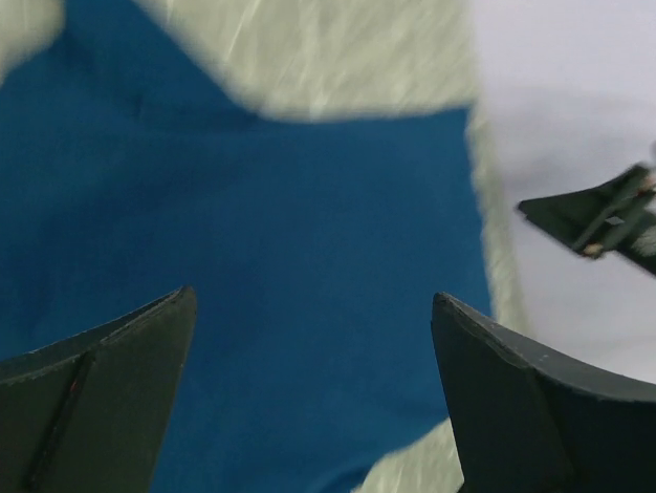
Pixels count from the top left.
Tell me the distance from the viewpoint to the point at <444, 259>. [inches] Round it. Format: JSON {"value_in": 23}
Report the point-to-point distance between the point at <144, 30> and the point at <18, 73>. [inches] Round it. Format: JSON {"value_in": 4}
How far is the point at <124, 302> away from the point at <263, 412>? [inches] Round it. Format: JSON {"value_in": 6}
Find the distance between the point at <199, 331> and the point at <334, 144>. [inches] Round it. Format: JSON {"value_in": 10}
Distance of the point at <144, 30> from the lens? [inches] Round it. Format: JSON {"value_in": 12}
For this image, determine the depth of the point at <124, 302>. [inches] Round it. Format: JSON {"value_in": 12}
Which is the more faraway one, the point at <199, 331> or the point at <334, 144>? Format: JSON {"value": "point at <334, 144>"}
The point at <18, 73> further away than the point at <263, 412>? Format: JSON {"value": false}
